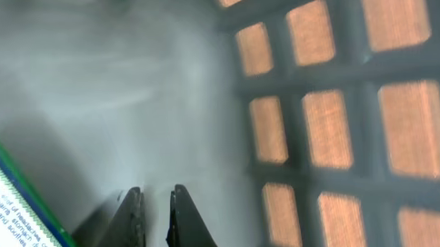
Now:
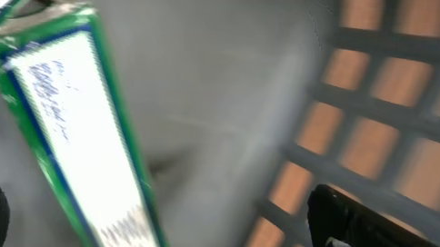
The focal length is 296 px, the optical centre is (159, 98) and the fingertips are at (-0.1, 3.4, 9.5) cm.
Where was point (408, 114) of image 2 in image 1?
[343, 67]
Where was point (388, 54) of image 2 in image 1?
[283, 11]
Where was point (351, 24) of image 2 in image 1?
[227, 2]
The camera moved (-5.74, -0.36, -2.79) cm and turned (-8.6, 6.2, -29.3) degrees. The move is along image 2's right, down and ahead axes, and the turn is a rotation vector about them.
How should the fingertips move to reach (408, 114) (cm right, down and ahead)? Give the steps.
Same point in image 1: (343, 67)
Lens distortion: small
With the camera's turn undone = (343, 67) rotated by (8.6, -6.2, 29.3) degrees = (306, 108)
Disparity in x = 306 − 408 = -102 px
Pixels from centre = 306 − 159 = 147 px
Depth = (focal length × move right − pixels from centre × move ahead) ÷ disparity = (296 × (-5.74) − 147 × (-2.79)) ÷ (-102) = (-1699.04 − (-410.13)) ÷ (-102) = -1288.91 ÷ (-102) = 12.6 cm
Right of the camera ≈ 10.8 cm
Down from the camera ≈ 0.7 cm
From the fingertips = (right, down, depth) − fingertips = (10.8, 0.7, 12.6) − (-0.1, 3.4, 9.5) = (10.9, -2.7, 3.1) cm
Between the fingers? no
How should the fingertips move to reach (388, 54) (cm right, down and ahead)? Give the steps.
Same point in image 1: (283, 11)
Lens distortion: small
With the camera's turn undone = (283, 11) rotated by (8.6, -6.2, 29.3) degrees = (289, 33)
Disparity in x = 289 − 388 = -99 px
Pixels from centre = 289 − 159 = 130 px
Depth = (focal length × move right − pixels from centre × move ahead) ÷ disparity = (296 × (-5.74) − 130 × (-2.79)) ÷ (-99) = (-1699.04 − (-362.7)) ÷ (-99) = -1336.34 ÷ (-99) = 13.5 cm
Right of the camera ≈ 10.6 cm
Down from the camera ≈ -2.0 cm
From the fingertips = (right, down, depth) − fingertips = (10.6, -2.0, 13.5) − (-0.1, 3.4, 9.5) = (10.7, -5.4, 4.0) cm
Between the fingers? no
